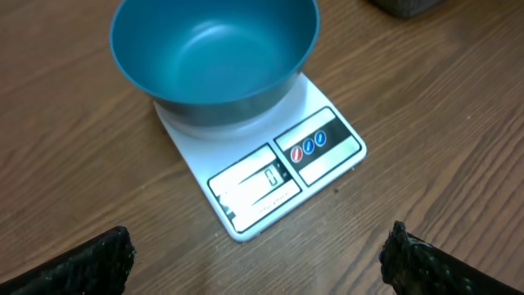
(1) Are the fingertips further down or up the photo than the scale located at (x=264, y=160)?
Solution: down
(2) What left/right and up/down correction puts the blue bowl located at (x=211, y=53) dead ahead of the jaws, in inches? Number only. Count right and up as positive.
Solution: (-2.1, 1.5)
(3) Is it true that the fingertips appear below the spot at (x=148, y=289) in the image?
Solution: no
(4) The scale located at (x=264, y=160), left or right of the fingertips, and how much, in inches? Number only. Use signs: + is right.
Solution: 0.1
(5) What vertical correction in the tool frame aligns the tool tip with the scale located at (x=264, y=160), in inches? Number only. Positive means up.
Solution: -1.8
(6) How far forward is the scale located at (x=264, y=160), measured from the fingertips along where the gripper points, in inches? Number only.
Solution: 5.8
